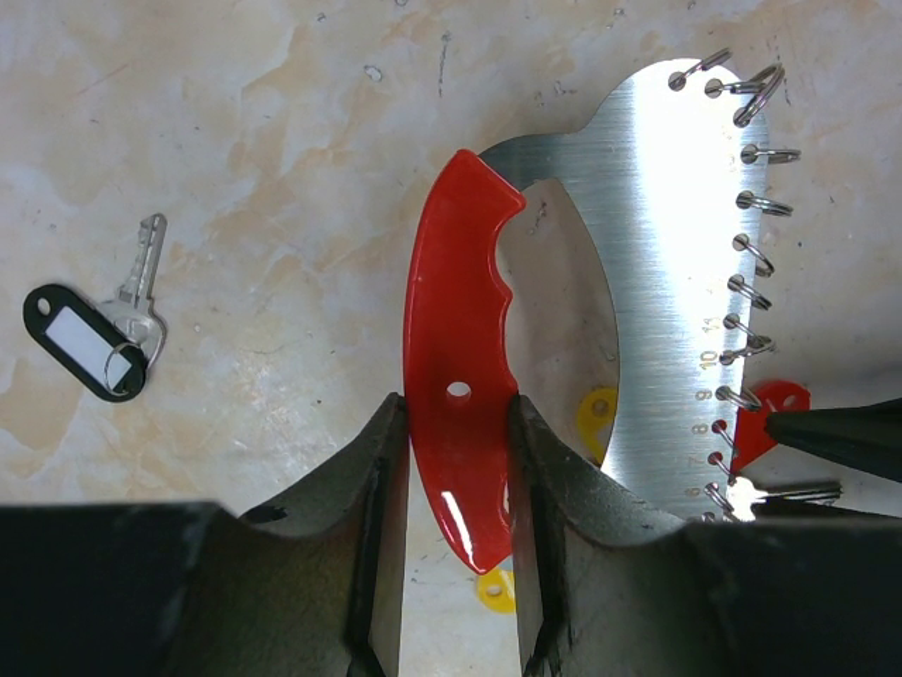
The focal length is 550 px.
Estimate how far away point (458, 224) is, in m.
0.127
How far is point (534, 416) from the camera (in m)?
0.128
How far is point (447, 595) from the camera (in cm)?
20.5
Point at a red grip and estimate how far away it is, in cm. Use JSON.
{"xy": [458, 296], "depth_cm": 13.3}
